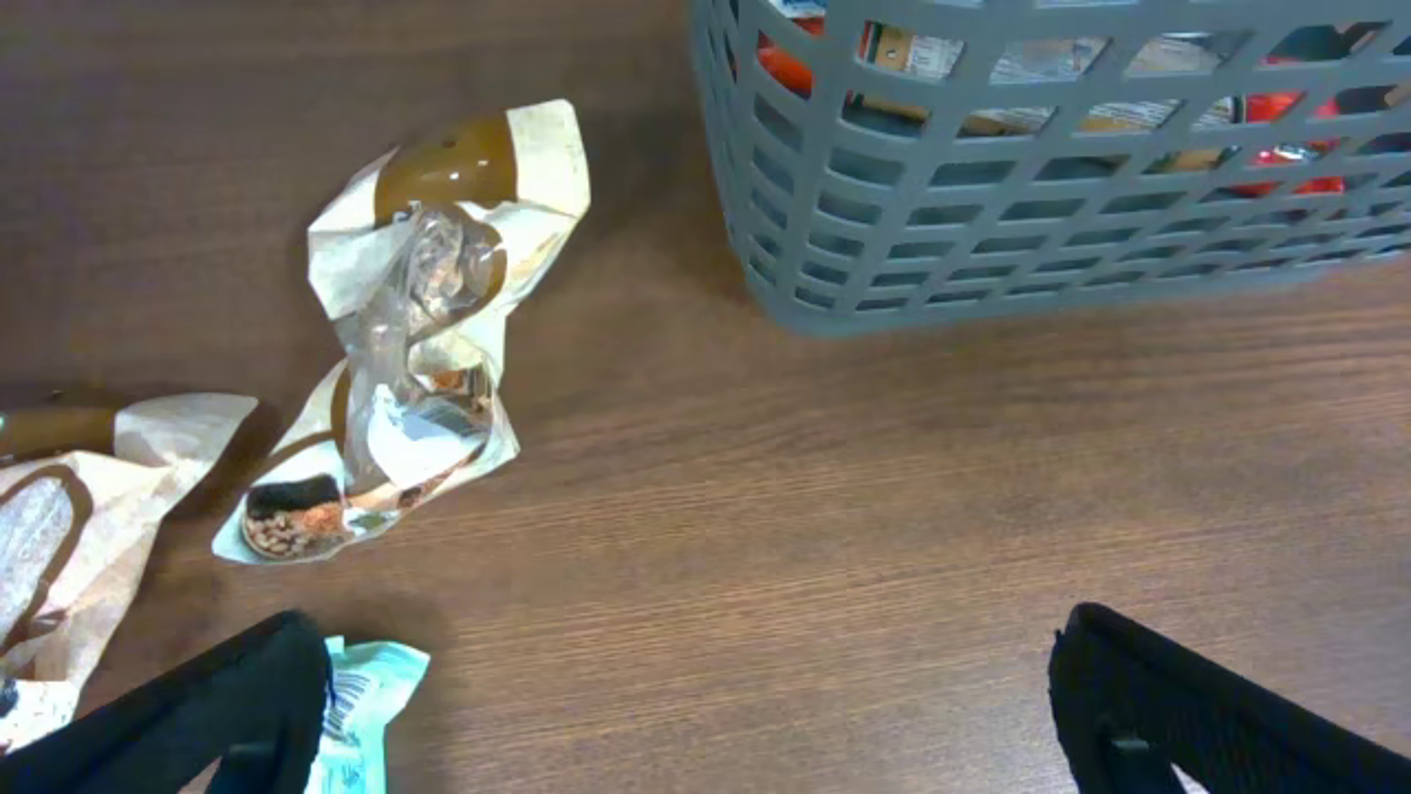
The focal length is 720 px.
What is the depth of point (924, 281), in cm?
28.5
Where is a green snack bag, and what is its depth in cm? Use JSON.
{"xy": [380, 669], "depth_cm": 25.9}
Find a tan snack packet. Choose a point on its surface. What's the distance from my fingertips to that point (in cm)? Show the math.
Where the fingertips would meet: at (699, 652), depth ≈ 9.5 cm
Tan snack packet: at (437, 239), depth ≈ 29.7 cm
Ahead = object depth − fingertip depth = 29.7 − 9.5 = 20.2 cm
Right of the fingertips ≈ -11.1 cm
Down from the fingertips ≈ -10.0 cm
Distance = √(ahead² + right² + down²) = √(20.2² + (-11.1)² + (-10.0)²) = 25.1 cm
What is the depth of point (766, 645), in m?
0.294
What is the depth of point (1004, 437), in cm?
33.6
